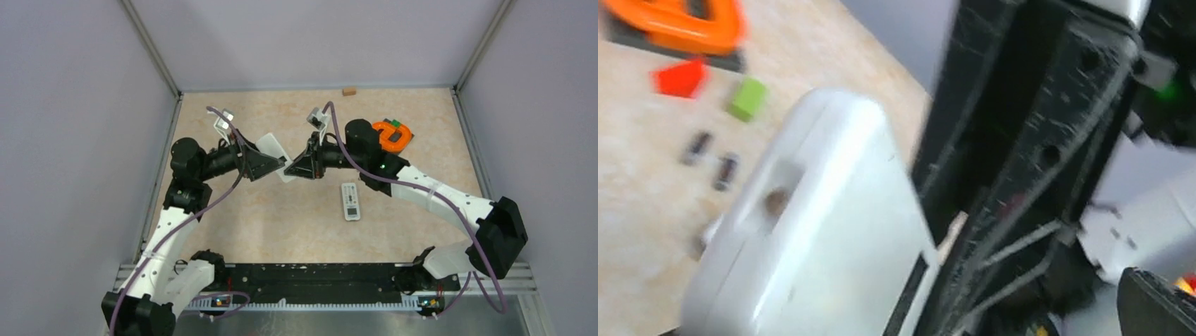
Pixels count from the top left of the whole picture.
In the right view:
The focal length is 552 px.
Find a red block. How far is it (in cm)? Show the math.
Pixel: (681, 78)
Edge pixels: (654, 86), (707, 75)
Span in pixels = sqrt((707 - 654)**2 + (86 - 75)**2) = 54 px
Real span ~ 5.1 cm
Distance from the camera = focal length * real span / span in pixels = 552 * 5.1 / 54 = 52.1 cm
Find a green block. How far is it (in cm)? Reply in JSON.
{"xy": [748, 98], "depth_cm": 55.8}
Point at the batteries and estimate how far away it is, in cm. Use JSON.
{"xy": [724, 172], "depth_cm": 50.2}
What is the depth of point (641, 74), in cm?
50.1
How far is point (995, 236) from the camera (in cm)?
18.4
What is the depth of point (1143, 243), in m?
0.550
